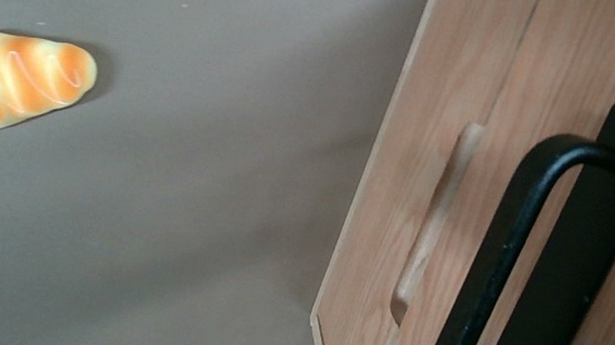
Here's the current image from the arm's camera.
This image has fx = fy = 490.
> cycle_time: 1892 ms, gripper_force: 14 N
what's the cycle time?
1892 ms
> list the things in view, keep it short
bread roll, wooden board with a slot, black bar or handle, grey surface
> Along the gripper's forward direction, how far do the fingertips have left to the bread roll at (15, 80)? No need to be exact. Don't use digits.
One hundred sixty-six millimetres.
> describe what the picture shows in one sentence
A grey surface with an orange and cream bread-like item partly in view at the left, and a light wooden panel with a slot and a black curved bar at the right.
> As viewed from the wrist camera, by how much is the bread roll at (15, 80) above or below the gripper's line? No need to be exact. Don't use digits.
Up by ninety millimetres.
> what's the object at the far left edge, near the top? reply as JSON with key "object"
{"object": "bread roll, possibly a toy"}
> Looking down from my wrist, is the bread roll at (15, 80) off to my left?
Yes.
